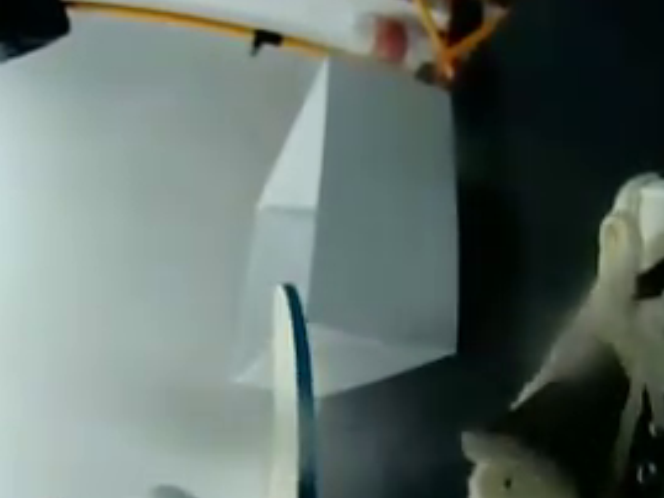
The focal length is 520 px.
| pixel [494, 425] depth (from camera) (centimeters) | 17.5 |
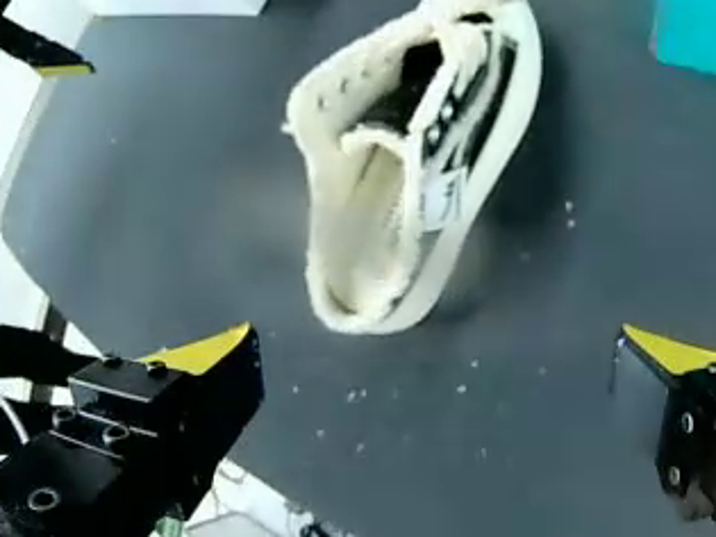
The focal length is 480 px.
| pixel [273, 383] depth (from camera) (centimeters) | 35.2 |
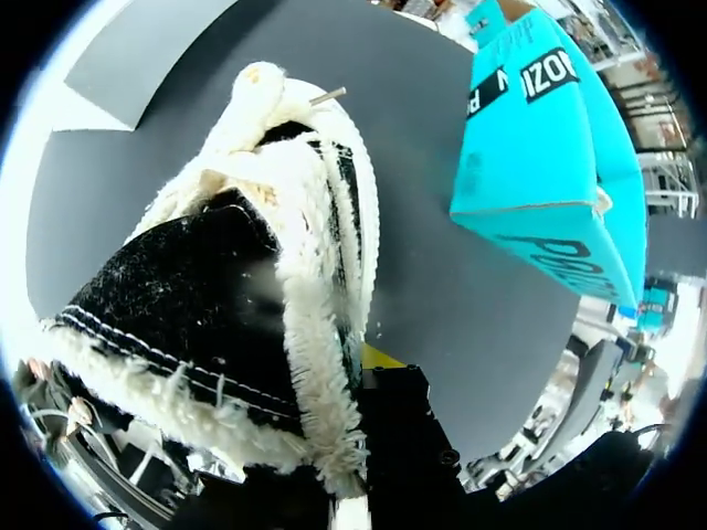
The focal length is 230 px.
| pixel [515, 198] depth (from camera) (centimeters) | 13.4 |
